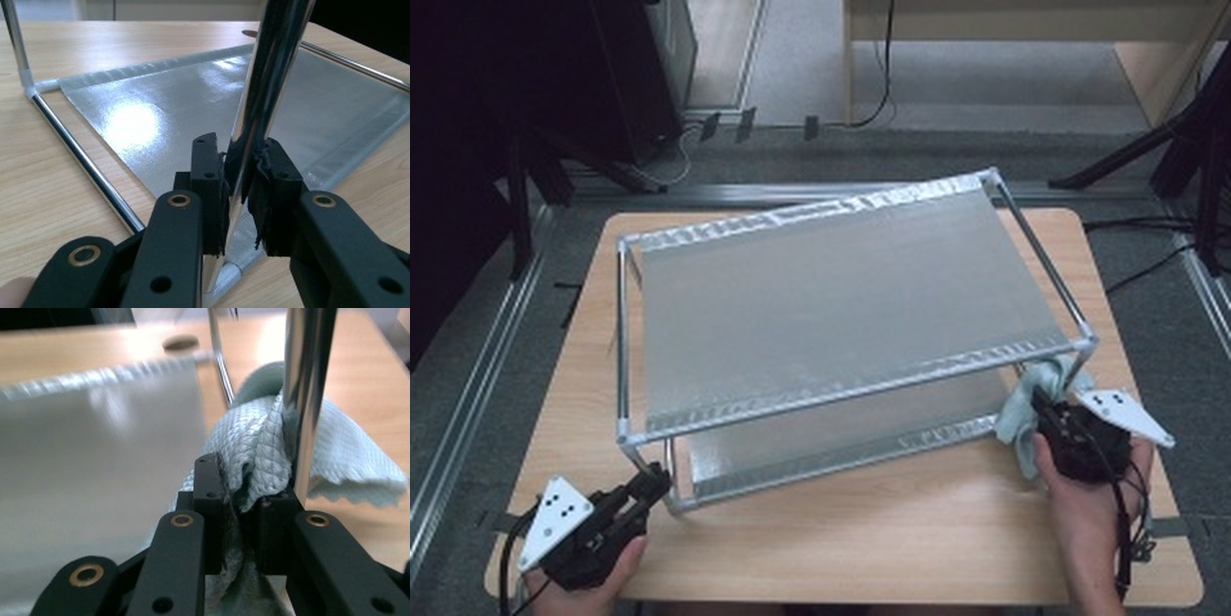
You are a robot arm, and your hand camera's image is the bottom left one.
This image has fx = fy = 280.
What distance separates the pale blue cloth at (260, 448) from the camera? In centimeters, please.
8.7 cm
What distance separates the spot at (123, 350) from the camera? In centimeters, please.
38.2 cm
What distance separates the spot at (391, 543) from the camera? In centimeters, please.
15.7 cm
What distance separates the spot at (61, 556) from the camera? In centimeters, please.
17.7 cm
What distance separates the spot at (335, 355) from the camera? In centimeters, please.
30.6 cm
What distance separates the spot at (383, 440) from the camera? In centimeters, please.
21.1 cm
